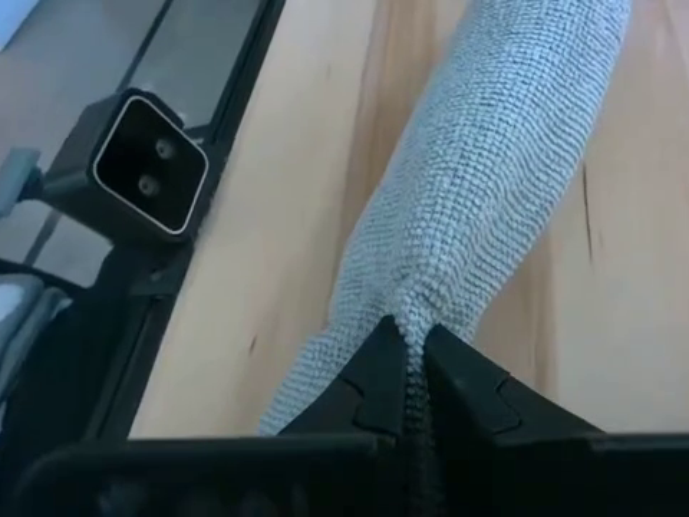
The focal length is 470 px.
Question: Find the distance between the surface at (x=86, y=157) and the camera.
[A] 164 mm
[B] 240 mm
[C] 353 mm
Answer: [A] 164 mm

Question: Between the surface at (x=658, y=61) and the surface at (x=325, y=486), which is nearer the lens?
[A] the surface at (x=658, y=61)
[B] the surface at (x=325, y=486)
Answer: [B] the surface at (x=325, y=486)

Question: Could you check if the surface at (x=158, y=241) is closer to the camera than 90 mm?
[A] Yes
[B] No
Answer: [B] No

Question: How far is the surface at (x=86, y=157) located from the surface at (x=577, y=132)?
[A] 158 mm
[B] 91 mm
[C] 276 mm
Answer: [A] 158 mm

